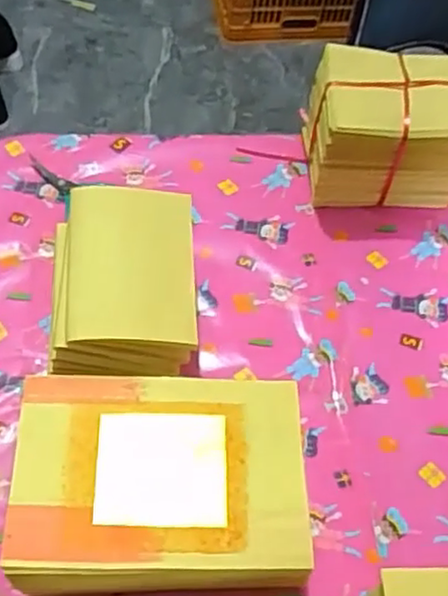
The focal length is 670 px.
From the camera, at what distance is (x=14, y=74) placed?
1.898 m

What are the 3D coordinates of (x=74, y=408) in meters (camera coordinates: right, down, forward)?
(-0.123, 0.092, 0.544)

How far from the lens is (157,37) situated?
6.463ft

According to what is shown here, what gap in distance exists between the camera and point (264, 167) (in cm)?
80.6

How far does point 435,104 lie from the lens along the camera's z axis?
2.323 feet

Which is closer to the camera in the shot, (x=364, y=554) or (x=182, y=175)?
(x=364, y=554)

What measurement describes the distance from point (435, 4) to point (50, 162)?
0.842m

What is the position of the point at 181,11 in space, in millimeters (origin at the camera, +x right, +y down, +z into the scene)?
(-126, -830, 2001)

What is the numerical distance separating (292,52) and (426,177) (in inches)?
52.17

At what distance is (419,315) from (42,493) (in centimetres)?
42.8

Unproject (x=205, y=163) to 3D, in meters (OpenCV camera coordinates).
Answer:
(-0.022, -0.157, 0.800)

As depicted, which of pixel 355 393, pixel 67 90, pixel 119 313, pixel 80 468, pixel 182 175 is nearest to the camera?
pixel 80 468

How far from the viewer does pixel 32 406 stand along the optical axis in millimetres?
542

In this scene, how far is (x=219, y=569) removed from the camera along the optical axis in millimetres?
486

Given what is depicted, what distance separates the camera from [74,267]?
601mm

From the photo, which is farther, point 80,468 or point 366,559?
point 366,559

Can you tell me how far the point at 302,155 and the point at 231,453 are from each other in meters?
0.415

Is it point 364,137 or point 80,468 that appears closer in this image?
point 80,468

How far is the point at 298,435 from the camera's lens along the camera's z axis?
0.551 m

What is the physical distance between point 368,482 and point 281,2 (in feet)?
5.130

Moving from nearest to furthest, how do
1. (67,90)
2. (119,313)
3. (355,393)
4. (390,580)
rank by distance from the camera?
(390,580) → (119,313) → (355,393) → (67,90)

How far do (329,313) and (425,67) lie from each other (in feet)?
0.928

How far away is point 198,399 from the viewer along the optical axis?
1.827ft
